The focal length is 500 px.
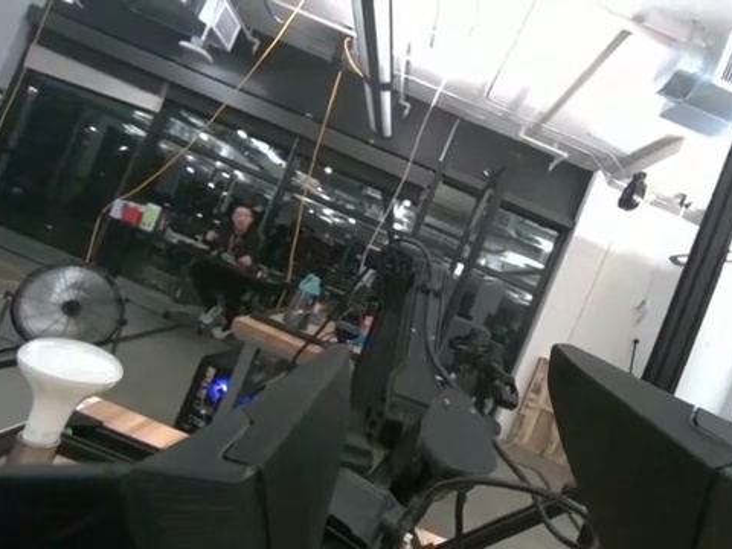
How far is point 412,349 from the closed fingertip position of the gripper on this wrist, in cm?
39.9

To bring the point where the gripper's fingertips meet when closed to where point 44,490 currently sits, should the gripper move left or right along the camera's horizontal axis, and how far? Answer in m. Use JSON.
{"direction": "left", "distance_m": 0.043}

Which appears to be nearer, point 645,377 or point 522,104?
point 645,377

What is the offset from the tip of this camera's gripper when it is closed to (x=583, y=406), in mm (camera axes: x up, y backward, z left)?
(-4, 23, -18)

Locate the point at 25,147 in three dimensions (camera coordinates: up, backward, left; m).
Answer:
(1.110, -4.586, 2.958)

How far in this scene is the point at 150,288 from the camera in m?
4.430

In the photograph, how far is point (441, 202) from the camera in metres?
4.436

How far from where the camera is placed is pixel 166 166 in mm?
4539

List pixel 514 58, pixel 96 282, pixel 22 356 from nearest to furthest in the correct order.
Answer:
1. pixel 22 356
2. pixel 96 282
3. pixel 514 58

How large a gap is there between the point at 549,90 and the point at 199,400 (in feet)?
10.373

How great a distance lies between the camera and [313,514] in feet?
0.258

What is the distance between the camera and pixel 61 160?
4.568 metres

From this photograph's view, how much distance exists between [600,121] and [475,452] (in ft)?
12.907

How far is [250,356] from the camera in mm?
1968

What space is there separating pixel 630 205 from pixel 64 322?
423.1 centimetres

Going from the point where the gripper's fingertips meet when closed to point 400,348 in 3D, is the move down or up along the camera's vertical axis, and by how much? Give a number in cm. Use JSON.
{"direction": "down", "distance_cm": 5.6}

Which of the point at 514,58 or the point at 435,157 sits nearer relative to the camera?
the point at 514,58

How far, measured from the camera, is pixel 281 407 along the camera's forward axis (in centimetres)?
7.4

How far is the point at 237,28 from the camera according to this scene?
4579 mm

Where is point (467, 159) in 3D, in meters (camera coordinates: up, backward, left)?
(1.059, -4.486, -0.940)

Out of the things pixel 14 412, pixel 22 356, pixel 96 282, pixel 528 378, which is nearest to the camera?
pixel 22 356

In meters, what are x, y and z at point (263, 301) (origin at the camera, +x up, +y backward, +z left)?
(-0.230, -4.335, 0.868)

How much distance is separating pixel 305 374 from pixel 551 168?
4.762 meters

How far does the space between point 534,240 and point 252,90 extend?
2908mm

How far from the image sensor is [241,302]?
436.0 centimetres

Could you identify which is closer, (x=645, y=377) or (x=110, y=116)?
(x=645, y=377)

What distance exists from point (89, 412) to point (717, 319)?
394.1 cm
